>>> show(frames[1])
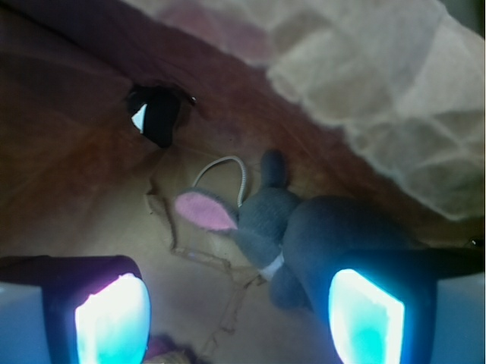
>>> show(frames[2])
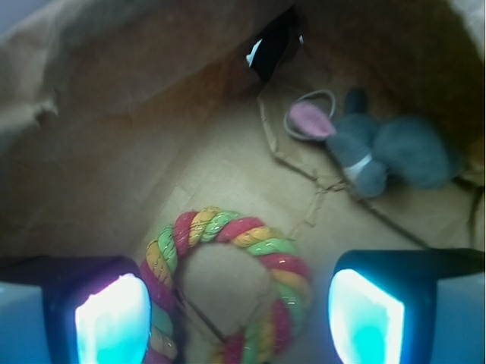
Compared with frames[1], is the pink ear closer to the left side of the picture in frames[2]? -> no
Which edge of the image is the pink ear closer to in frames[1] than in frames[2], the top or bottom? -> bottom
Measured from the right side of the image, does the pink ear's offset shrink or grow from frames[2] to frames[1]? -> grow
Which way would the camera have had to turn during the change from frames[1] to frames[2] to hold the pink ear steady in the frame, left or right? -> right
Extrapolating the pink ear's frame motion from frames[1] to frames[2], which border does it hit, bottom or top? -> top
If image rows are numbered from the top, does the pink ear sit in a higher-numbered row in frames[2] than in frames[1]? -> no
